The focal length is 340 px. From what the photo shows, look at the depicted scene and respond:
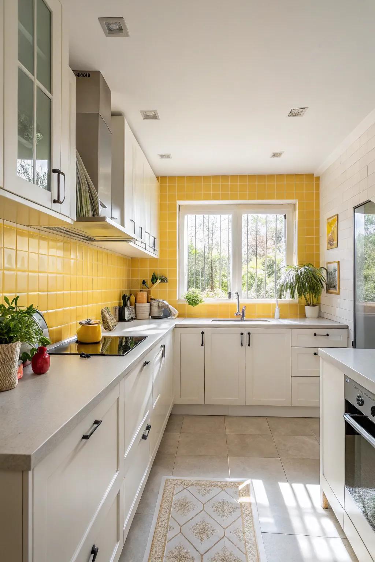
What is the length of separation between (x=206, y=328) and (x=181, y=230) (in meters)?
1.36

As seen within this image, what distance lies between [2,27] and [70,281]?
146 centimetres

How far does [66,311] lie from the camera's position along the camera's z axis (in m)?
2.14

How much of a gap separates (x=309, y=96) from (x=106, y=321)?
82.5 inches

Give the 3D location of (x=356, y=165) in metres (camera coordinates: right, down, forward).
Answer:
(1.40, -0.96, 2.79)

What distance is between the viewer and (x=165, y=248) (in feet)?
12.8

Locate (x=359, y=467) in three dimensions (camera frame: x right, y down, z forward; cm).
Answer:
(71, 77, 140)

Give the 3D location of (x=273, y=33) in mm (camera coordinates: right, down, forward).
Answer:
(423, -1218, 1661)

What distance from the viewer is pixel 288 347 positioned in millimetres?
3232

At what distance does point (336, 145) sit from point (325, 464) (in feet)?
8.45

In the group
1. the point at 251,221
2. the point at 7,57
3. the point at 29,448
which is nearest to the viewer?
the point at 29,448

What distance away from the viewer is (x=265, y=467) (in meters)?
2.33

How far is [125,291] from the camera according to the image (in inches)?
142

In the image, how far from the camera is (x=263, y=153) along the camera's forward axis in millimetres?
3234

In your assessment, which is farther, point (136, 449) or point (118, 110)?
point (118, 110)

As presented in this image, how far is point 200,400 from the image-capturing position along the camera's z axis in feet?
10.8

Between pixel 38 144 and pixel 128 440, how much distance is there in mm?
1290

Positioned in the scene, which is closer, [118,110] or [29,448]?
[29,448]

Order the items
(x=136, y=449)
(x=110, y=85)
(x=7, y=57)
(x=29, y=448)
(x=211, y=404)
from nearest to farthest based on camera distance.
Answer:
(x=29, y=448) → (x=7, y=57) → (x=136, y=449) → (x=110, y=85) → (x=211, y=404)

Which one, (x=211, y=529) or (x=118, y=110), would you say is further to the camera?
(x=118, y=110)

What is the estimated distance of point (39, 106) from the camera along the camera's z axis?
123 centimetres

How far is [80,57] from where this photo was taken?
1845mm

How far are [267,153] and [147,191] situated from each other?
1.20 meters
